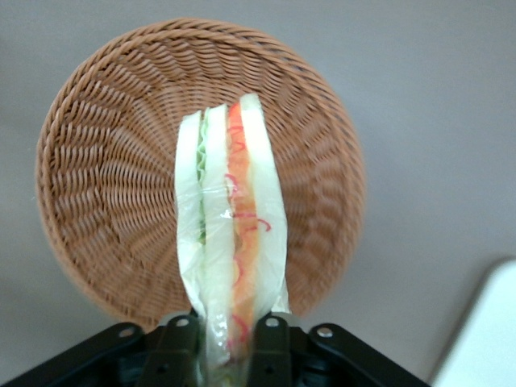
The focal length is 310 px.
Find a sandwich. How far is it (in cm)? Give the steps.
Position in the image: (229, 241)
Opposite edges: (176, 242), (286, 238)
Size in the image = √((286 - 176)² + (242 - 238)²) = 110 px
Real size ≈ 4.8 cm
Depth = focal length × real size / size in the image = 310 × 4.8 / 110 = 13.5 cm
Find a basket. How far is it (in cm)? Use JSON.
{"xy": [97, 186], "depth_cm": 32.0}
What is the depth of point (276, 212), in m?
0.140
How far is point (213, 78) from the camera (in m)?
0.297
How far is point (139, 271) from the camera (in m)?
0.330
